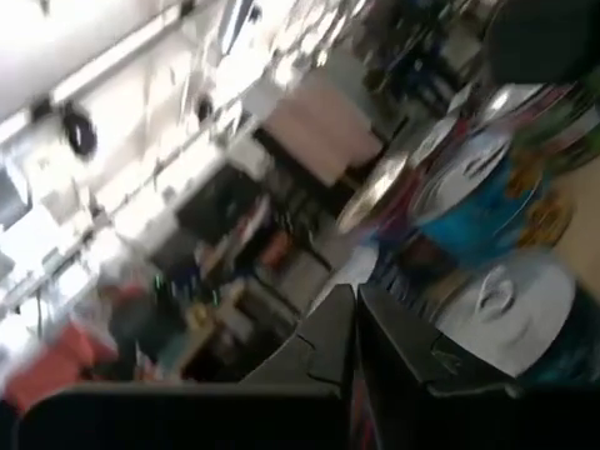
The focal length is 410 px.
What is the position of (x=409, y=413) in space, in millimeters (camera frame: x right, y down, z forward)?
(17, 30, 62)

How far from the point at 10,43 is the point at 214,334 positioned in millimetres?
2337

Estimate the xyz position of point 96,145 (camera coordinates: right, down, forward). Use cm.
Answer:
(-174.2, -68.2, 354.9)

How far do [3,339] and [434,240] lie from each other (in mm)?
3890

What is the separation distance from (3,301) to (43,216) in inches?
28.56

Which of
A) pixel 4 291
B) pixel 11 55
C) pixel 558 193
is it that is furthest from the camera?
pixel 4 291

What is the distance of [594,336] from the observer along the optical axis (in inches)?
6.40

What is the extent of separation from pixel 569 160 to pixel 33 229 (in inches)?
154.55

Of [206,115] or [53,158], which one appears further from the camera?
[206,115]

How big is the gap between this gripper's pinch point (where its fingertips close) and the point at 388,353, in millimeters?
37

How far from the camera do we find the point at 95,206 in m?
3.660

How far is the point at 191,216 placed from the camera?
10.646ft

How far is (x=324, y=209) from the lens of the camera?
4540 millimetres

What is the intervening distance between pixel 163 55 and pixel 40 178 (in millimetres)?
1486

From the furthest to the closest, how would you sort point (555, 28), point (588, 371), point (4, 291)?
point (4, 291) → point (588, 371) → point (555, 28)

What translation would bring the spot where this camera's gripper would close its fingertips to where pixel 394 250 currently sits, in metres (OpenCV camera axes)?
(0.059, 0.000, 0.204)

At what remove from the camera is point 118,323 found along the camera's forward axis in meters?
3.194

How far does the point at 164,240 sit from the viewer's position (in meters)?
3.584

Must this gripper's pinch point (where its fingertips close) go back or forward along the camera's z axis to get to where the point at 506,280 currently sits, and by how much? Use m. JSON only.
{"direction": "forward", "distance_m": 0.096}

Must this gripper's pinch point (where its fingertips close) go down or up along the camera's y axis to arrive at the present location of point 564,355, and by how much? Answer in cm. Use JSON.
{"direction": "down", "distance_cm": 3.3}

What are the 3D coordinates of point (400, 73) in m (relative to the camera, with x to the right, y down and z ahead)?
(1.082, -1.628, 4.295)

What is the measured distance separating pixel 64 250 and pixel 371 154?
10.492 feet

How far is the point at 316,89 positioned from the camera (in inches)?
177.53

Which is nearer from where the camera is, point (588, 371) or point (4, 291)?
point (588, 371)

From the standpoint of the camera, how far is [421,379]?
58mm

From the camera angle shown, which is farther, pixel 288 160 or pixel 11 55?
pixel 288 160

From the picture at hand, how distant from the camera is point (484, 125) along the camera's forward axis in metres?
0.311
